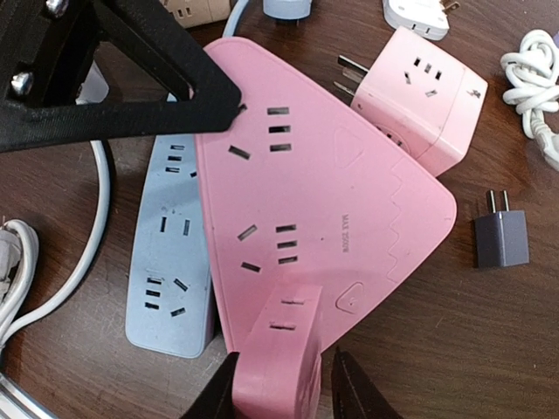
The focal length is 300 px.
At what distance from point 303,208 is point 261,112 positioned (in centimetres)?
3.7

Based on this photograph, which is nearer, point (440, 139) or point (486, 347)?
point (440, 139)

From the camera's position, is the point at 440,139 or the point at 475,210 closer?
the point at 440,139

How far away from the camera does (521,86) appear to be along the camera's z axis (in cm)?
16.3

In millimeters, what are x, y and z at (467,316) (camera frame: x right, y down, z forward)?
(118, 70, 157)

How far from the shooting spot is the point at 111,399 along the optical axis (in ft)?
0.467

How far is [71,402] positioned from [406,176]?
0.252 metres

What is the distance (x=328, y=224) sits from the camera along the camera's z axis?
110mm

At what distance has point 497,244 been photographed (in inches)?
5.61

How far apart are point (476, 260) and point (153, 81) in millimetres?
256

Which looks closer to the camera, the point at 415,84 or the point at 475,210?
the point at 415,84

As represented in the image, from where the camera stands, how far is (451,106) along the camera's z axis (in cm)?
12.0

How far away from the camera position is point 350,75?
17.9cm

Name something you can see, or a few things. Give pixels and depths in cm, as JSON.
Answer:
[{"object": "small grey plug", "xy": [500, 238], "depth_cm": 14.1}, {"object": "pink cube adapter", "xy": [424, 97], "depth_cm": 12.1}, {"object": "blue-grey power strip", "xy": [170, 253], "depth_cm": 13.6}, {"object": "pink triangular power strip", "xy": [323, 193], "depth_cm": 10.7}, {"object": "pink plug adapter", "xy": [275, 367], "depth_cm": 6.5}]

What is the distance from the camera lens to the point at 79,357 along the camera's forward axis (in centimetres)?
14.7

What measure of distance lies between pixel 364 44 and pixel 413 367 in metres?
0.227

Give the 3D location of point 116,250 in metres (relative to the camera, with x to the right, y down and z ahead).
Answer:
(-0.104, 0.027, 0.163)

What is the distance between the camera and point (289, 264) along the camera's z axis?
4.33 inches
